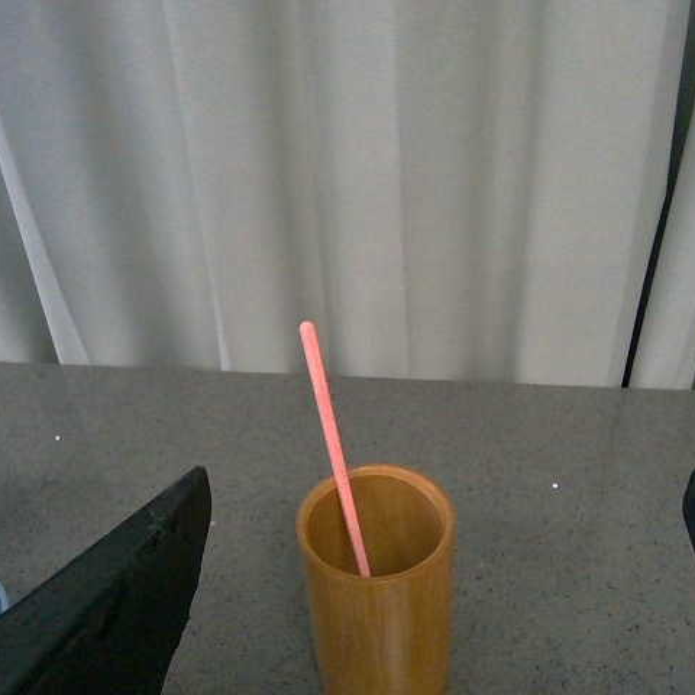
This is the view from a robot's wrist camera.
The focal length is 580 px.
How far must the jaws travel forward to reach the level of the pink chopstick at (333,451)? 16.4 centimeters.
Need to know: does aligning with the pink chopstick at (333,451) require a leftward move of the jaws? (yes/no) Yes.
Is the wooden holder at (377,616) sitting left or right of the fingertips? Left.
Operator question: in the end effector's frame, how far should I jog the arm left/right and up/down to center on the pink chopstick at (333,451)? Left 3.8 centimeters, then down 12.8 centimeters.
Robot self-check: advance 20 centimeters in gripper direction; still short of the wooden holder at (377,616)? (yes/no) No.
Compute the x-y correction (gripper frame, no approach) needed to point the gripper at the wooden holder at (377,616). Left 1.4 centimeters, then down 16.9 centimeters.
